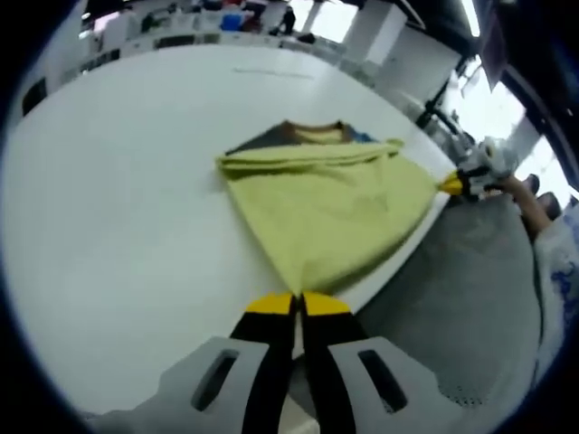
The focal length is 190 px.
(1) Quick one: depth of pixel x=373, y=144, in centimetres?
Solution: 31.6 centimetres
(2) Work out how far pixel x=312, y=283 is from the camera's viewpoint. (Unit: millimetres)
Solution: 129 millimetres
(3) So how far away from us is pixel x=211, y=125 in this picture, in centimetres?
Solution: 23.5 centimetres
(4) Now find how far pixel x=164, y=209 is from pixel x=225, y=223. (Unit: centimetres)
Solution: 6.3 centimetres
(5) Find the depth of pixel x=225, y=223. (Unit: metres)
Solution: 0.162 metres
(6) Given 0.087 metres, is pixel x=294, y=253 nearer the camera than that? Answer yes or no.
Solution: No
